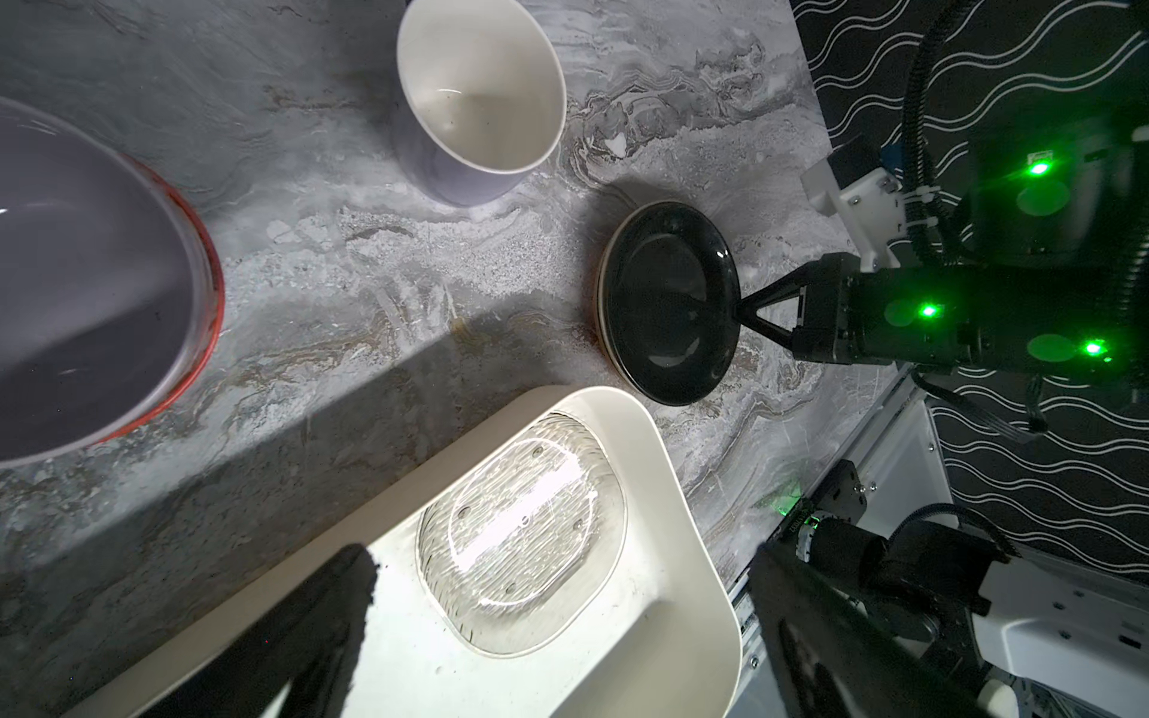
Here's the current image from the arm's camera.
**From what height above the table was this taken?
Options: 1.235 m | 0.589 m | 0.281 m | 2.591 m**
0.281 m

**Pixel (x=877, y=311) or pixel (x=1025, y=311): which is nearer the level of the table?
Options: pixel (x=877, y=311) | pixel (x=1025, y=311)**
pixel (x=877, y=311)

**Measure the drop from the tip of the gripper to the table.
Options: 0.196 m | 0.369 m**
0.196 m

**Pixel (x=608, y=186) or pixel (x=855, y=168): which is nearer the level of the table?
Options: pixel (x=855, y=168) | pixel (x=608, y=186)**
pixel (x=608, y=186)

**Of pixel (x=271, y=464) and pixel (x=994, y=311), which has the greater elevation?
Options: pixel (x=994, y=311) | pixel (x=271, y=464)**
pixel (x=994, y=311)

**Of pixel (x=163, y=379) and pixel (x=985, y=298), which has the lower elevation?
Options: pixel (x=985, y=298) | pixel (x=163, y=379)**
pixel (x=163, y=379)

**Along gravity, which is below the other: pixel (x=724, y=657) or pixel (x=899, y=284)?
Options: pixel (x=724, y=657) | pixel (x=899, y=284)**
pixel (x=724, y=657)

